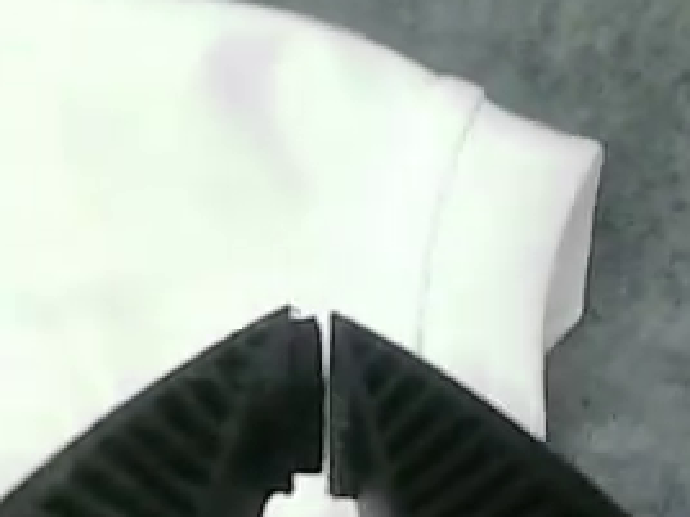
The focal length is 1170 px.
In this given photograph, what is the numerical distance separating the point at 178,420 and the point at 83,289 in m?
0.083

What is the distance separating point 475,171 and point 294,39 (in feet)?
0.111

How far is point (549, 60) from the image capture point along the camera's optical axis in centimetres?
17.6

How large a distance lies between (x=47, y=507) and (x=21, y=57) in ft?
0.314

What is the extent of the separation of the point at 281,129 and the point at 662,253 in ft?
0.209

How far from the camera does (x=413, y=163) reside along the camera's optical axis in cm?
17.8

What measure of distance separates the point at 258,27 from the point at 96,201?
0.038m

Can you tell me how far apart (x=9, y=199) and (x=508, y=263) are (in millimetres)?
78

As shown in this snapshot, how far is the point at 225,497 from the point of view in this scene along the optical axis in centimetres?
10.5

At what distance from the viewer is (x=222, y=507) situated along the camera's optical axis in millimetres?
104

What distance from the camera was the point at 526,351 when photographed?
0.592 ft

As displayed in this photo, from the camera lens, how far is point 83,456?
0.348 ft

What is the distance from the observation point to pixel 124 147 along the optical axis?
0.596 feet

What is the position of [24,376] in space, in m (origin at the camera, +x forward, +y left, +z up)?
(0.194, 0.052, -0.019)

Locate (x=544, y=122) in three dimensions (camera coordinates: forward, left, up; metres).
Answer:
(0.179, -0.031, 0.021)

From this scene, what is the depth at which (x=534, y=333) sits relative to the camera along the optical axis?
0.592 feet

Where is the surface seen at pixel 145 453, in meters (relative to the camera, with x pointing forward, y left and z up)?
(0.107, 0.018, -0.017)

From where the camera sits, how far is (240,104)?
0.179 m
